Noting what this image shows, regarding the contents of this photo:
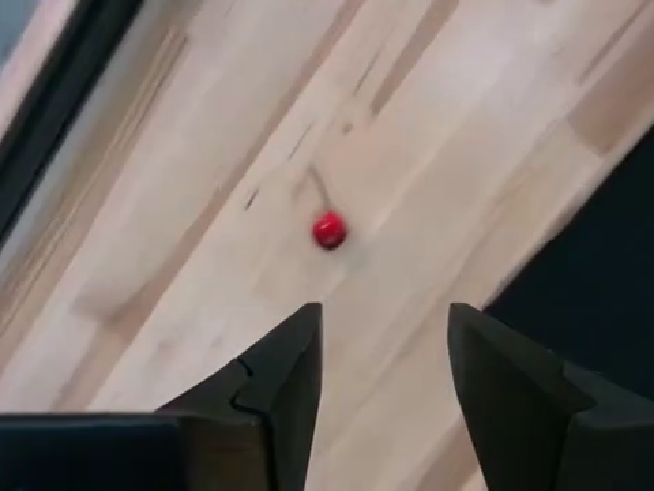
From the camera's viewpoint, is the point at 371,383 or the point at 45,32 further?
the point at 371,383

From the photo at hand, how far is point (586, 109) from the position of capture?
0.864ft

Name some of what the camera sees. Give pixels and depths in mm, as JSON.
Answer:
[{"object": "cherry", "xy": [330, 231], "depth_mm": 266}]

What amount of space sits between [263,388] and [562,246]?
0.27m

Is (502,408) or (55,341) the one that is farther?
(55,341)

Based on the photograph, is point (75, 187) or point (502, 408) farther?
point (75, 187)

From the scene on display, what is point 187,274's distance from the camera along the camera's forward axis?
0.28 meters

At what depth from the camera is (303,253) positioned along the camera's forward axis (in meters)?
0.28

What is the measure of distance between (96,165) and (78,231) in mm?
42

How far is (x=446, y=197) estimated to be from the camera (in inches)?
10.82

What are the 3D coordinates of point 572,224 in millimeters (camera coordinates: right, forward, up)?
(161, 278, 14)

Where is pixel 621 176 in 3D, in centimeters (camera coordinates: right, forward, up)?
(18.9, 27.1, 4.4)

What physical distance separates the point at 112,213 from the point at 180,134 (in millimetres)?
65

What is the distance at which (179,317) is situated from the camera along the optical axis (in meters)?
0.29

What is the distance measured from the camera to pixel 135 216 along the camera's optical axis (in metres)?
0.28

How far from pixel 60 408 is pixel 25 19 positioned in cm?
24.2

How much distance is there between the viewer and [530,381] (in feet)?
0.21

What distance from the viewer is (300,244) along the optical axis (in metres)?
0.28
